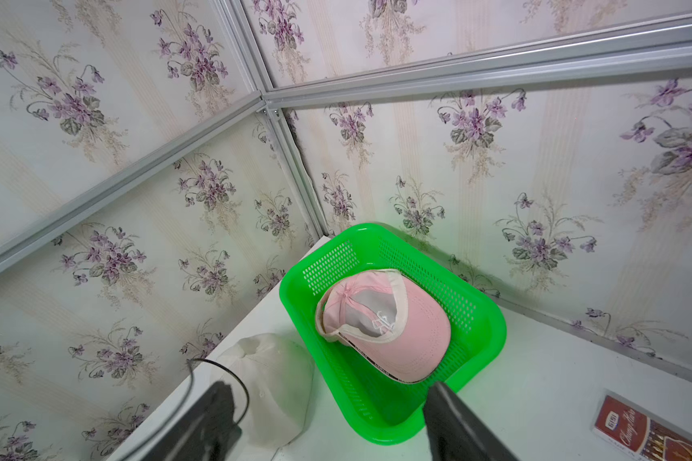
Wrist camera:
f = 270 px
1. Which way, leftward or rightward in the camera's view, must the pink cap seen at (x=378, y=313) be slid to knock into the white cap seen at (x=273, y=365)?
Leftward.
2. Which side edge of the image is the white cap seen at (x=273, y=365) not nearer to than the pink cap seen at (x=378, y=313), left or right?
Right.
